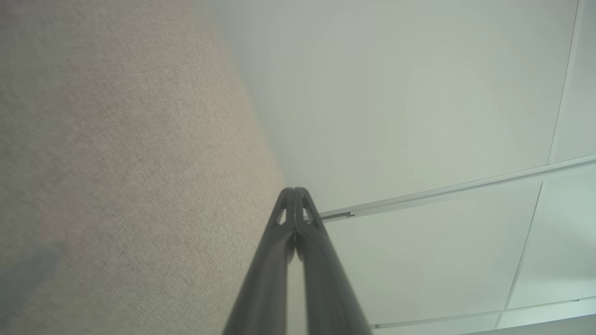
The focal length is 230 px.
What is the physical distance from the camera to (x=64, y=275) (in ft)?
0.392

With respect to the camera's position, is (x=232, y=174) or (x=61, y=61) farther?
(x=232, y=174)

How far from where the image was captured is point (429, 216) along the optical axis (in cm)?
91.7

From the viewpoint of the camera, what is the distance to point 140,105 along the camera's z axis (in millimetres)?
184

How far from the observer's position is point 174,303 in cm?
18.0

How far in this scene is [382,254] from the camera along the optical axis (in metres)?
1.097

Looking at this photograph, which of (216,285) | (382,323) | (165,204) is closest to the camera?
(165,204)

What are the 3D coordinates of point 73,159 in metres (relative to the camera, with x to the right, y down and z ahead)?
(-0.135, -0.011, 0.132)

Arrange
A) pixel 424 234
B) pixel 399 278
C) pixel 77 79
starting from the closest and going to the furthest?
pixel 77 79
pixel 424 234
pixel 399 278

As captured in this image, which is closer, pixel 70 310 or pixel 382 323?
pixel 70 310

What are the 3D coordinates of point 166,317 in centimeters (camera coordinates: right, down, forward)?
(-10.1, 10.7, 17.2)

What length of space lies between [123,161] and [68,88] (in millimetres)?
54

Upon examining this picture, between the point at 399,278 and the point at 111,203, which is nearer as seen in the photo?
the point at 111,203

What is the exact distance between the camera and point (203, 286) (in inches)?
8.26

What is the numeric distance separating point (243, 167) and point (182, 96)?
0.123 metres

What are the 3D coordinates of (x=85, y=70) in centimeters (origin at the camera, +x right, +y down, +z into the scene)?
(-14.4, -7.2, 14.7)

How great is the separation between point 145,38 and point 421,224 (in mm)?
1041

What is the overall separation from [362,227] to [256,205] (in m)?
0.797

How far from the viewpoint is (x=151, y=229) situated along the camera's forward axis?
172 millimetres

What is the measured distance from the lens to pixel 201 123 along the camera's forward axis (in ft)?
0.843

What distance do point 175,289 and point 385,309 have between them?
145.2 cm

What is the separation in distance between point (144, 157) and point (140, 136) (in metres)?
0.017

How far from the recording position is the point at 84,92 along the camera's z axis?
0.144 m
